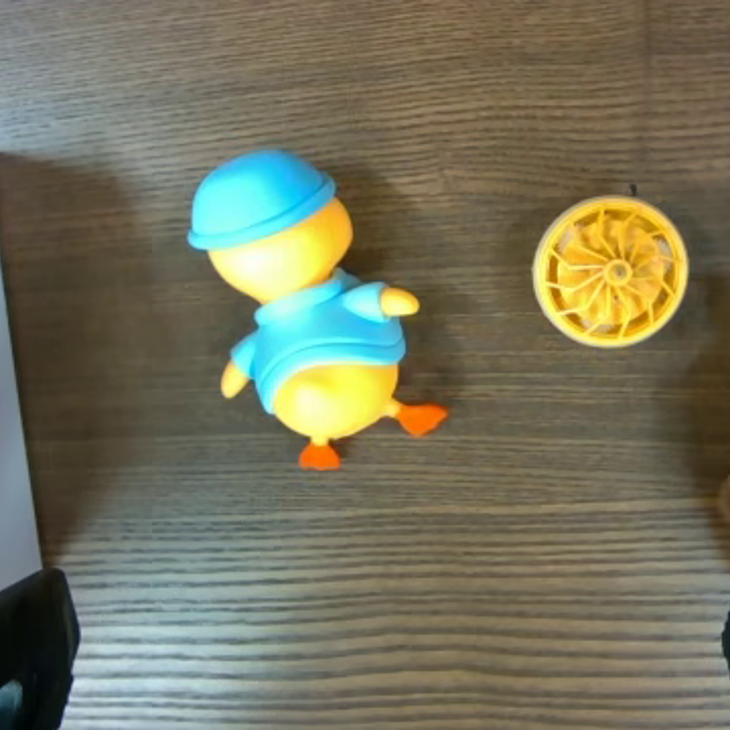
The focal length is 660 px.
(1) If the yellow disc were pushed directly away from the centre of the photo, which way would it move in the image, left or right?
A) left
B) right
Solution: B
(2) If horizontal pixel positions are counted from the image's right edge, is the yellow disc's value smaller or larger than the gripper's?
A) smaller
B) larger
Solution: A
